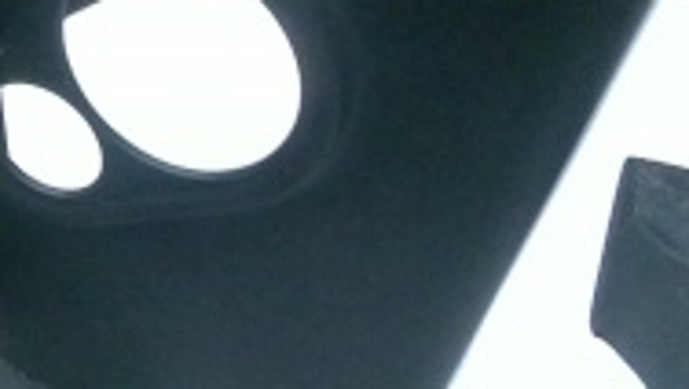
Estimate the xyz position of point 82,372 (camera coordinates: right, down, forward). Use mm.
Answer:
(-47, 32, 139)

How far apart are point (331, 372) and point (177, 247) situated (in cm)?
3.1

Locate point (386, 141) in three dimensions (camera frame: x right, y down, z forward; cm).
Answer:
(0.5, -0.7, 10.3)

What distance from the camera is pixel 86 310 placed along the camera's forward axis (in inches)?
5.08

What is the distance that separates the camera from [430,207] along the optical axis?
107mm

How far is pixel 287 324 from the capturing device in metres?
0.123

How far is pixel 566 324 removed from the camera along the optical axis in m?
0.312

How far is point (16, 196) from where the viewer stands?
4.60 inches

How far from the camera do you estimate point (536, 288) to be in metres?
0.326

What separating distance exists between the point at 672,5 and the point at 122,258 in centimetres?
40.3

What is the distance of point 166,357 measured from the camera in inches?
5.18

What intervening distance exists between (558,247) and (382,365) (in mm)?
228

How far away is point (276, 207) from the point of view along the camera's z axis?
11.2cm

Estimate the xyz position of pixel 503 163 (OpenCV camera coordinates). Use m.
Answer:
(0.018, -0.004, 0.102)

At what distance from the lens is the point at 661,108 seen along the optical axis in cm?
39.3

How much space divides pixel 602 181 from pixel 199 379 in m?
0.268
